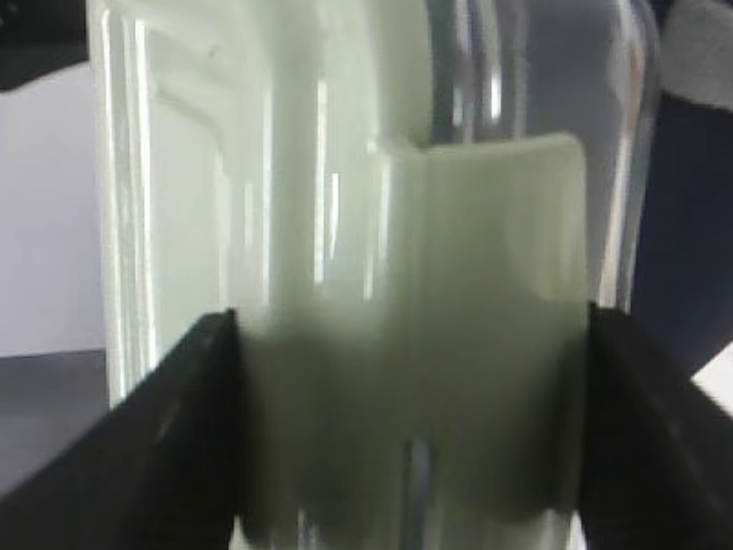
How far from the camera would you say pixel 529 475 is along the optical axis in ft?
0.328

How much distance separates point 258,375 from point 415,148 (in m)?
0.035

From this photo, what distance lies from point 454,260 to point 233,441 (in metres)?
0.038

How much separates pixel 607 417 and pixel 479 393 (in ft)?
0.056

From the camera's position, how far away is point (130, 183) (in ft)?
0.473

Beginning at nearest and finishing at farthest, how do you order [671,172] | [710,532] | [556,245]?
[710,532], [556,245], [671,172]

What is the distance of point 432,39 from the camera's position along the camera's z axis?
0.288 feet

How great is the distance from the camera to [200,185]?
122mm

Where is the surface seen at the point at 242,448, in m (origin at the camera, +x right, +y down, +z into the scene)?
(-0.015, 0.021, 0.113)

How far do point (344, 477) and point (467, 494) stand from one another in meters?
0.013

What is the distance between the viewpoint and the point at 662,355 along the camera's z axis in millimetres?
104

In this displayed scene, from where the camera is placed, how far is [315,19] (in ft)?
0.298

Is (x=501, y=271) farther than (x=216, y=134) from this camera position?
No

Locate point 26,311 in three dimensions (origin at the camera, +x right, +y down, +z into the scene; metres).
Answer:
(-0.298, 0.030, 0.821)

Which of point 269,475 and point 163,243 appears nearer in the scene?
point 269,475

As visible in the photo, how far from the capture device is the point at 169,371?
0.101m

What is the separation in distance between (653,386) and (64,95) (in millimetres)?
723

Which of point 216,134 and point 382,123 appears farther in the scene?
point 216,134

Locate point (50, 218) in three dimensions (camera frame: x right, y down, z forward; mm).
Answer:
(-271, -50, 789)

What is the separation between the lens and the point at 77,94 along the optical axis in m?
0.748

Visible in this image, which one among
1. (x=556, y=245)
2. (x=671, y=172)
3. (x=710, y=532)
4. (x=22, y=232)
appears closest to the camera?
(x=710, y=532)

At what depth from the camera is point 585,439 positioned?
0.110 meters
